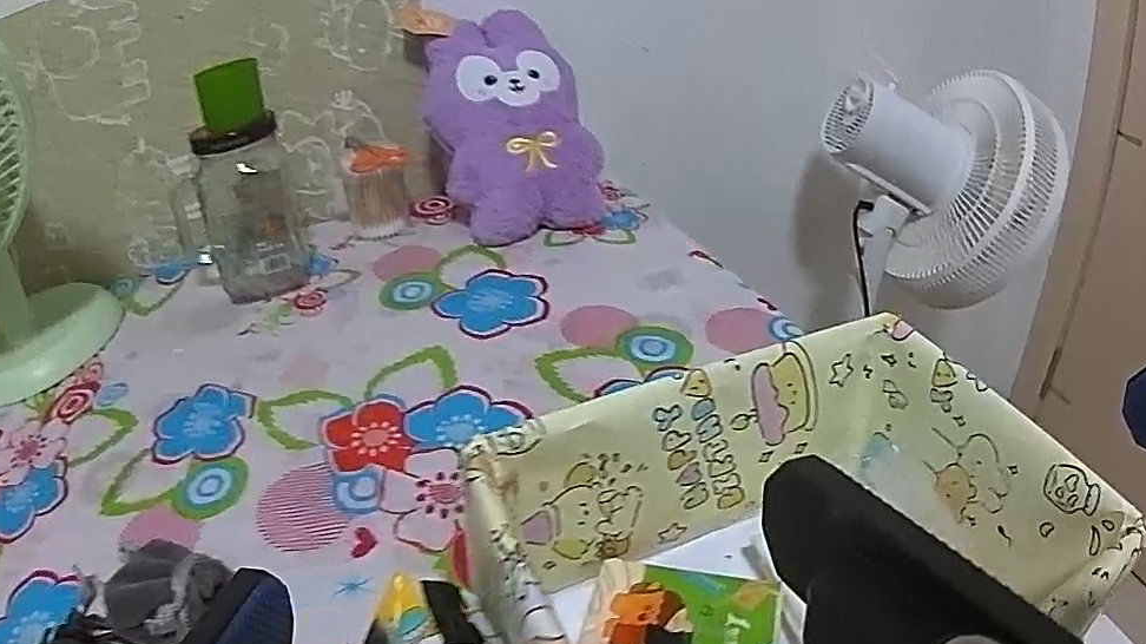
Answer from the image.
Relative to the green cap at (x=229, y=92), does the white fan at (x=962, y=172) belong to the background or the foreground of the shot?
The background
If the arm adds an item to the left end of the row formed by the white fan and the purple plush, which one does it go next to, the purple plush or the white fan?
The purple plush
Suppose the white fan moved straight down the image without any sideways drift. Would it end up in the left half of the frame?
No
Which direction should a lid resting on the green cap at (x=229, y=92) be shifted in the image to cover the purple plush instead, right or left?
Right
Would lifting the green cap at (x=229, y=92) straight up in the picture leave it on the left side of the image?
Yes
